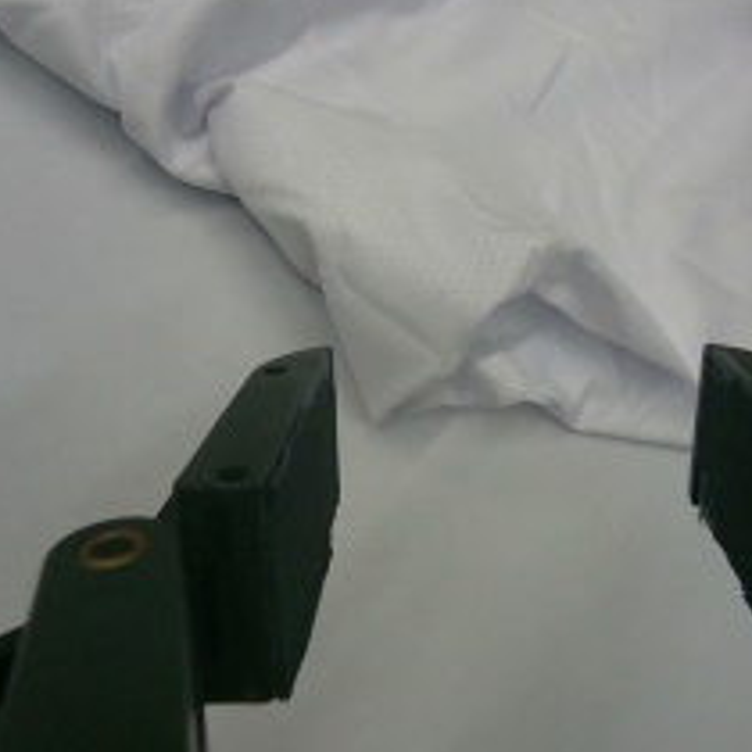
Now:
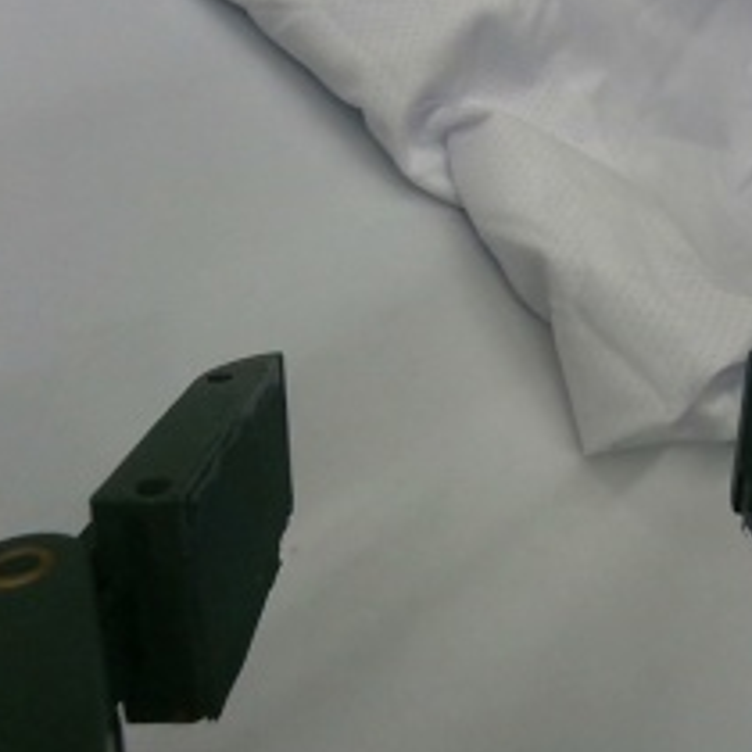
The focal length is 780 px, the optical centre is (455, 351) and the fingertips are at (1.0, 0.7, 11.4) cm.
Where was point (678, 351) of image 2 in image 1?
[444, 302]
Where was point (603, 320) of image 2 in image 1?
[366, 282]
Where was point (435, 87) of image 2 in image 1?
[191, 73]
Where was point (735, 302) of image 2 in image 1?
[502, 240]
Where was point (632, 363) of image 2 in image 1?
[400, 321]
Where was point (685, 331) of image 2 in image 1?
[450, 279]
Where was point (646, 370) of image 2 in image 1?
[415, 326]
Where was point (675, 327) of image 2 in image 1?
[439, 277]
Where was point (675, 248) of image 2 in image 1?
[441, 193]
